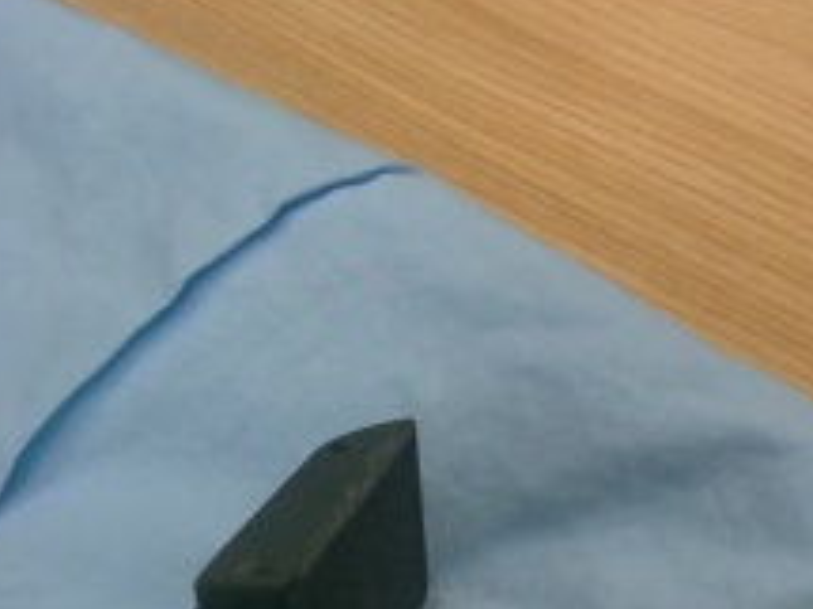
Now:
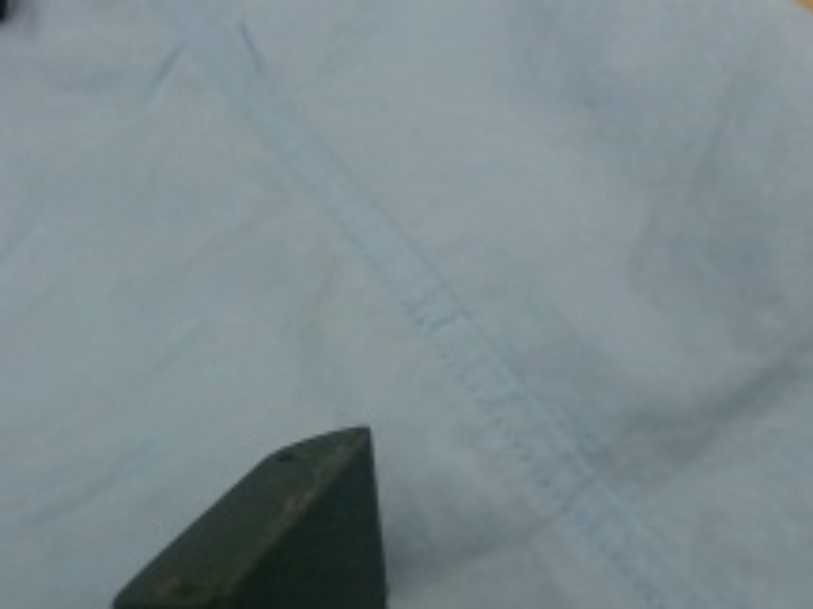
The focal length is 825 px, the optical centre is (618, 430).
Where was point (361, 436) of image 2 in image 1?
on the gripper
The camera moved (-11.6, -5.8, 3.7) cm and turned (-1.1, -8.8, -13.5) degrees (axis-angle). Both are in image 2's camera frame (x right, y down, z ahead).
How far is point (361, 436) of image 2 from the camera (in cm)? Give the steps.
Same point in image 1: it moves with the camera, so can't triangulate
Estimated depth ≈ 8.4 cm
